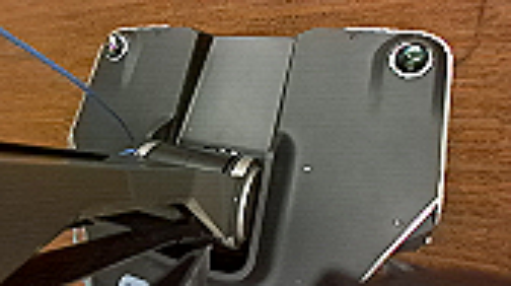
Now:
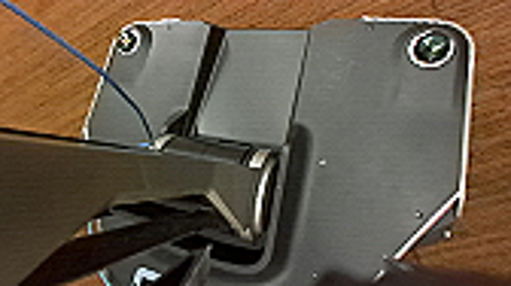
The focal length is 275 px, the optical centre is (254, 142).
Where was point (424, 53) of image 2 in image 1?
[404, 63]
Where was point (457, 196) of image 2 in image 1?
[436, 202]
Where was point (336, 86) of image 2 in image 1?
[320, 94]
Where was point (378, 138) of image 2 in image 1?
[360, 146]
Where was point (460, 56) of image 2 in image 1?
[439, 67]
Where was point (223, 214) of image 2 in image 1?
[204, 223]
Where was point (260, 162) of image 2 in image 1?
[243, 170]
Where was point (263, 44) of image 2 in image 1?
[249, 51]
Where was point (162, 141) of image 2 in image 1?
[147, 147]
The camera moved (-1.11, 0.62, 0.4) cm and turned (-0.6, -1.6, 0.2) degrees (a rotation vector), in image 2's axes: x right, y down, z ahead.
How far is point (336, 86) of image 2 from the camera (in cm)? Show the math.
In image 1: (320, 94)
Lens distortion: small
Without the rotation = (320, 94) rotated by (0.6, 1.6, -0.2) degrees = (328, 90)
Disparity in x = 328 - 336 = -8 px, too small to triangulate
Depth ≈ 42.6 cm
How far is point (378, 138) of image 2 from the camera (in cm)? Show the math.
In image 1: (360, 146)
Lens distortion: small
Without the rotation = (360, 146) rotated by (0.6, 1.6, -0.2) degrees = (369, 143)
Disparity in x = 369 - 378 = -9 px, too small to triangulate
Depth ≈ 39.6 cm
